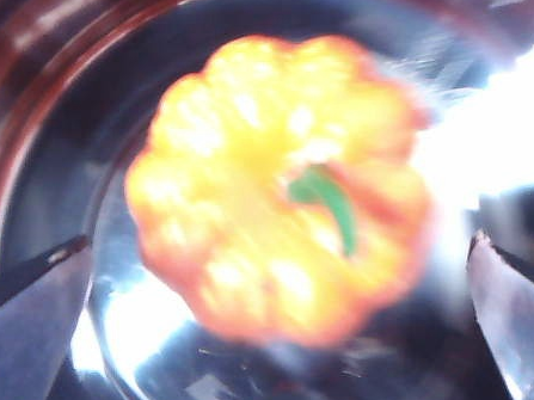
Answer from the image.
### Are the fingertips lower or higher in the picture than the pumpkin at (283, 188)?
lower

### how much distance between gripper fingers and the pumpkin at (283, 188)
1.7 cm

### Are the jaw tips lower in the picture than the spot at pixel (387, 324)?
no

